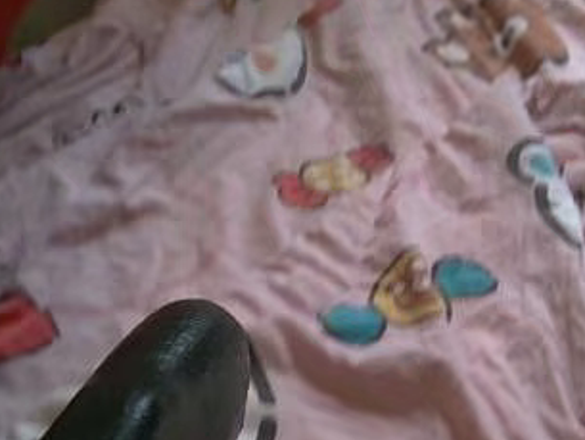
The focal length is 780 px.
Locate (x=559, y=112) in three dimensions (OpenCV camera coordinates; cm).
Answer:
(24.7, -10.1, 70.4)

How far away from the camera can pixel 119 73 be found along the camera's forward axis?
0.872m

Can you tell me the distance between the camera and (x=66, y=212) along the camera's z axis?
2.150 ft

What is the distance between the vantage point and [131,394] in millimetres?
76

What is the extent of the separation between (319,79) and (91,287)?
14.10 inches

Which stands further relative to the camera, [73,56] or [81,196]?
[73,56]

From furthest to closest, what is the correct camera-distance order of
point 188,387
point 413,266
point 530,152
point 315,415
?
point 530,152
point 413,266
point 315,415
point 188,387

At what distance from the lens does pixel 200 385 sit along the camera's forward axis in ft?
0.282

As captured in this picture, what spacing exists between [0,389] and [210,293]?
0.152m

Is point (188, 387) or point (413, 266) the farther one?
point (413, 266)

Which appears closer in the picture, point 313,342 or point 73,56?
point 313,342

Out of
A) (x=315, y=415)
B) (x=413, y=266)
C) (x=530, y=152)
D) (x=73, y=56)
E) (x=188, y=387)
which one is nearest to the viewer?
(x=188, y=387)

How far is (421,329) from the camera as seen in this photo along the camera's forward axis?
487 millimetres

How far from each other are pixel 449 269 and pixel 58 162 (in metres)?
0.350

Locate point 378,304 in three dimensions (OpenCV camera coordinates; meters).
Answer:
(0.058, 0.057, 0.519)

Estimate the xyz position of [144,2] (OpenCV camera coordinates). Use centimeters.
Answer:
(-16.7, -24.8, 96.8)

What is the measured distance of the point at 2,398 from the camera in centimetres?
52.5

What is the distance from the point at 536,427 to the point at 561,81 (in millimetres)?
398

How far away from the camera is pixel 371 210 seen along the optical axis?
24.24 inches

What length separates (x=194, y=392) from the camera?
0.083m

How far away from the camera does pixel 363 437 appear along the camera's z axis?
17.20 inches

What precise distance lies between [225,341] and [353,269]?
18.17 inches

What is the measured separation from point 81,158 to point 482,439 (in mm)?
437
